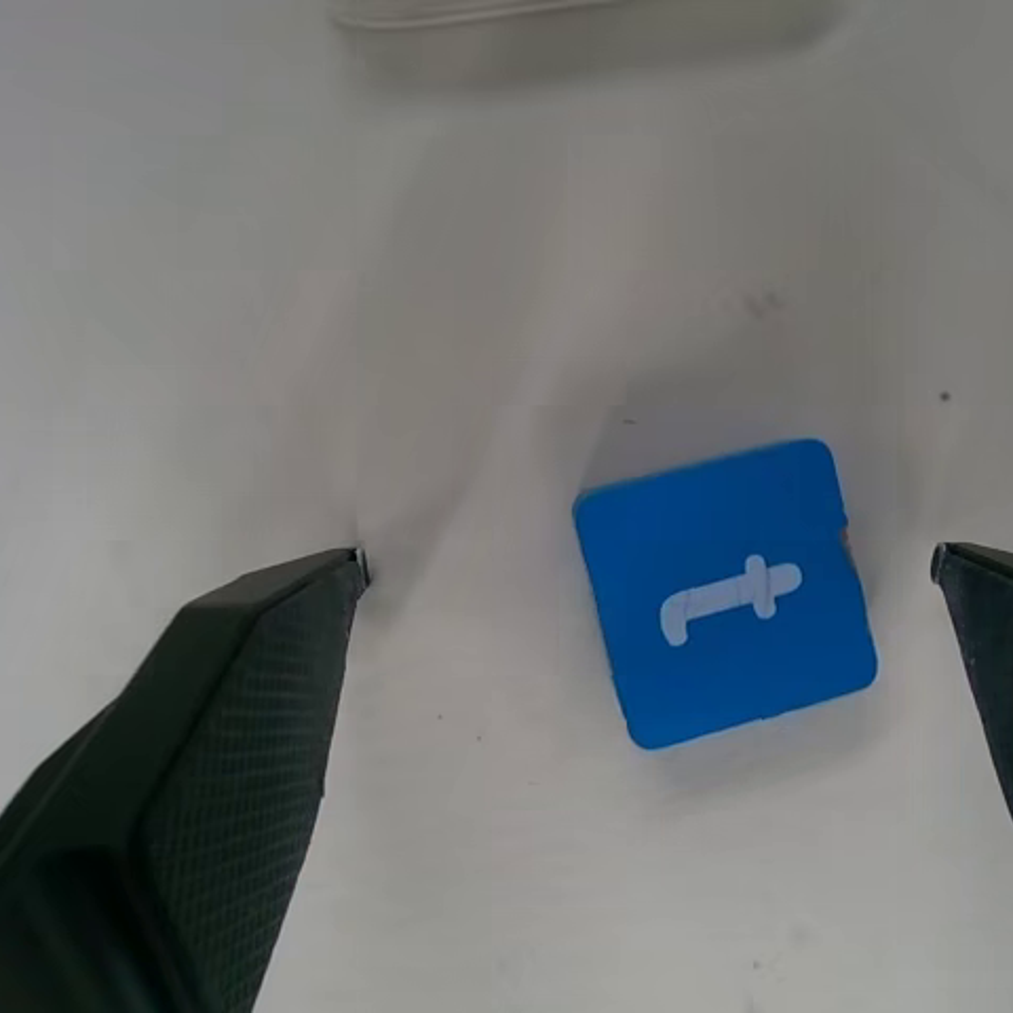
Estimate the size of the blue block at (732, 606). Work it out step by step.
Real span ≈ 3.1 cm
Edge pixels: (698, 466), (759, 718)
Span in the image = √((759 - 698)² + (718 - 466)²) = 259 px
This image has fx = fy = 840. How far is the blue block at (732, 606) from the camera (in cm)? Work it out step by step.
Distance from the camera = focal length · real span / span in the image = 840 · 3.1 / 259 = 10.1 cm
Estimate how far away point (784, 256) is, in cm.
11.5
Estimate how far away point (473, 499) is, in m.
0.111
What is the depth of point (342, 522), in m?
0.110
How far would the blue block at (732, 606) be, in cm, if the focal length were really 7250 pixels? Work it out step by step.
Distance from the camera = focal length · real span / span in the image = 7250 · 3.1 / 259 = 86.8 cm
